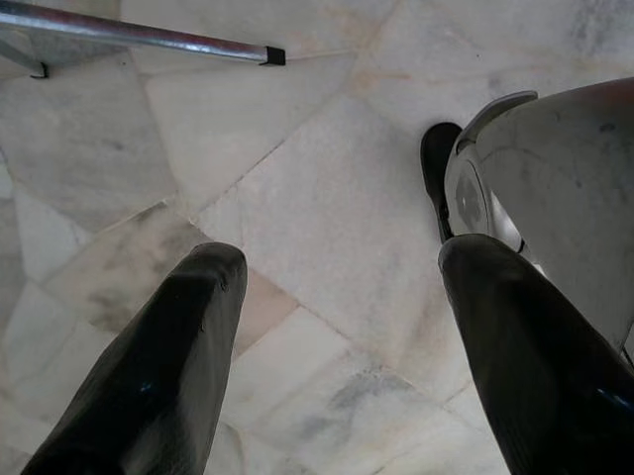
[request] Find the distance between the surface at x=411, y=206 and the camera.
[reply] Roughly 24.2 inches.
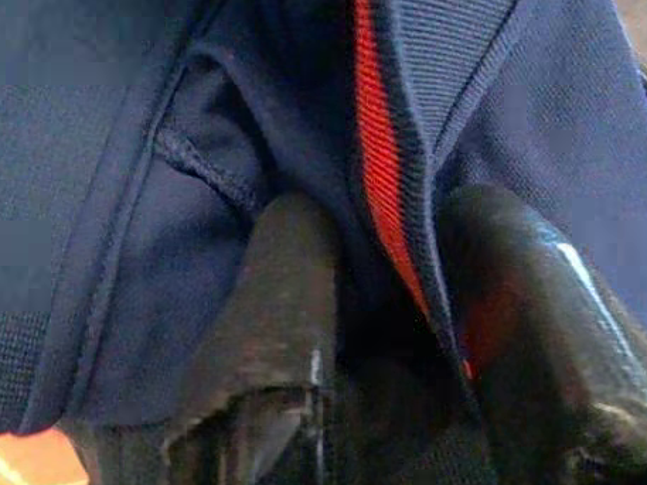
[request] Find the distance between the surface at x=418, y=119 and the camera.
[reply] Roughly 2.8 inches.
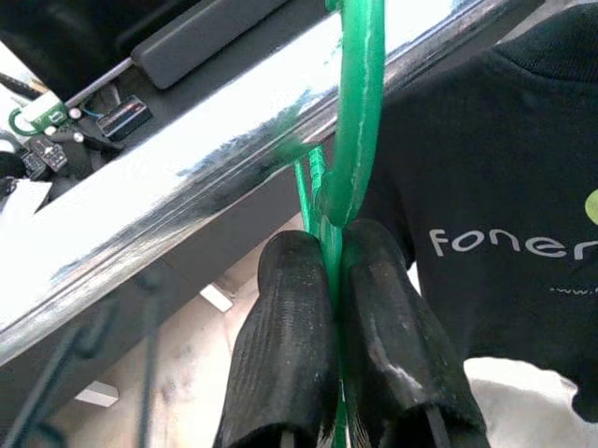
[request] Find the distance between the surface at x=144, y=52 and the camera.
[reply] Roughly 28.3 inches.
